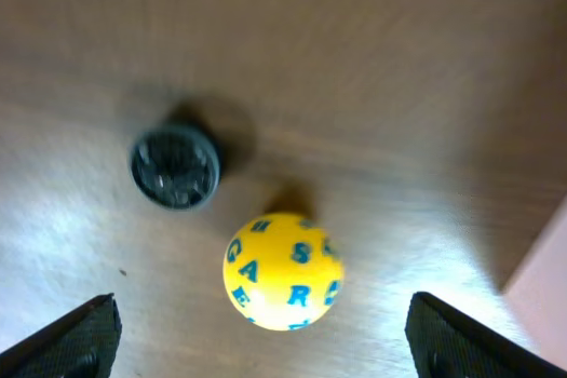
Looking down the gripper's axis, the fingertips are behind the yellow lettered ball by 3 inches.
